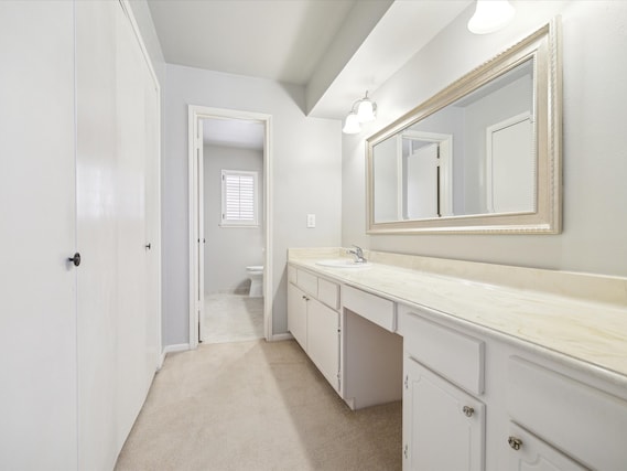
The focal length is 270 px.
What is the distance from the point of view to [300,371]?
204cm

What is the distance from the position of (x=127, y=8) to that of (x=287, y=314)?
2.40 m

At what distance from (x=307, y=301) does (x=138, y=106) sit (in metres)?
1.60

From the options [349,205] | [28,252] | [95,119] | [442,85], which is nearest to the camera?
[28,252]

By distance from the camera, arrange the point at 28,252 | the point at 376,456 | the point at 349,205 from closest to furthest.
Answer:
the point at 28,252 < the point at 376,456 < the point at 349,205

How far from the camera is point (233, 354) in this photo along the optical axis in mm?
2305

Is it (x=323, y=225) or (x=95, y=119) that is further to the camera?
(x=323, y=225)

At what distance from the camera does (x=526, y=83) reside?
1.09 m

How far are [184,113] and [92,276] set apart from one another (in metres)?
1.91

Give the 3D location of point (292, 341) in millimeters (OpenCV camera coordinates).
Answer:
(-206, 1014, 2619)

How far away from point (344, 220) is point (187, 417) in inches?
77.3

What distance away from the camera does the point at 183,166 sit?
2352 millimetres

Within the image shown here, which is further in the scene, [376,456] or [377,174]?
[377,174]

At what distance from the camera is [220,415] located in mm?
1523

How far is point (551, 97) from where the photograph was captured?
989 millimetres

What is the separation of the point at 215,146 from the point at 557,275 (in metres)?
4.68

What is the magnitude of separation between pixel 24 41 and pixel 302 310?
1.93 m

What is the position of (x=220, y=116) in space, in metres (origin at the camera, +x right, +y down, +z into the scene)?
(-0.84, -1.07, 2.46)

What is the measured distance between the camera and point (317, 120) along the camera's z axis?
2720 mm

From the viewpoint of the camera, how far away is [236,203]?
473 centimetres

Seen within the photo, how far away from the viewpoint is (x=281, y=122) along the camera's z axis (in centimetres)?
261

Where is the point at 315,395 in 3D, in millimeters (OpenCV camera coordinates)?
(10, 1005, 1725)

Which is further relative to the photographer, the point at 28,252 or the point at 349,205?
the point at 349,205
